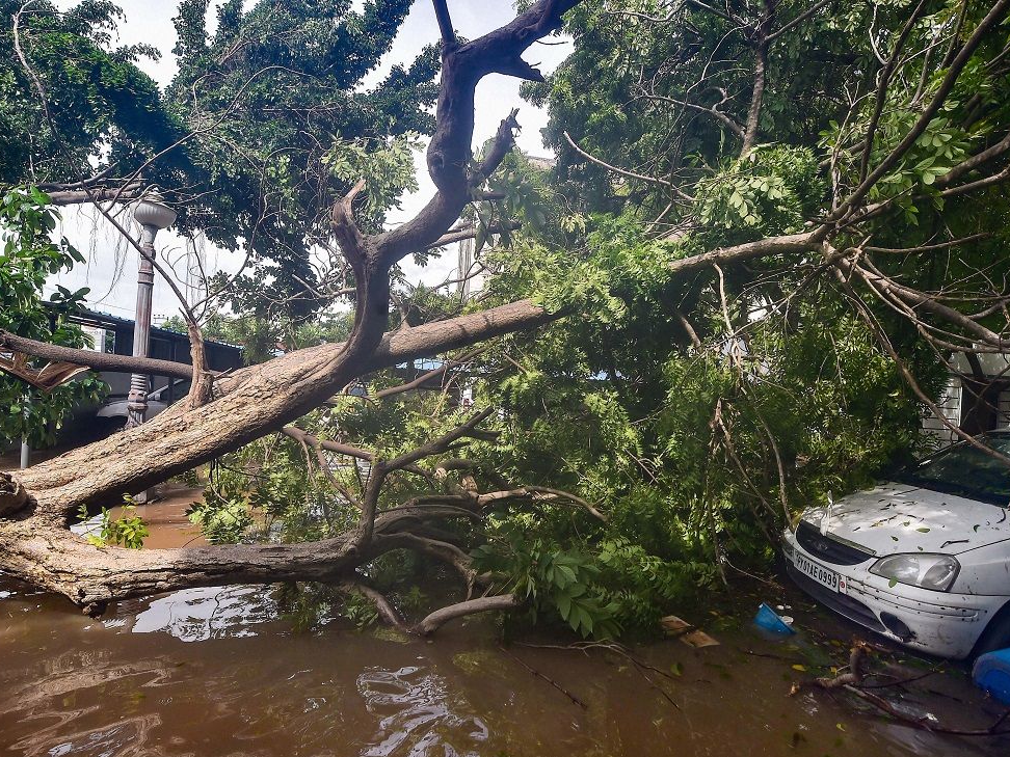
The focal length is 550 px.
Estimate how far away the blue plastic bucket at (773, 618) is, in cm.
433.6
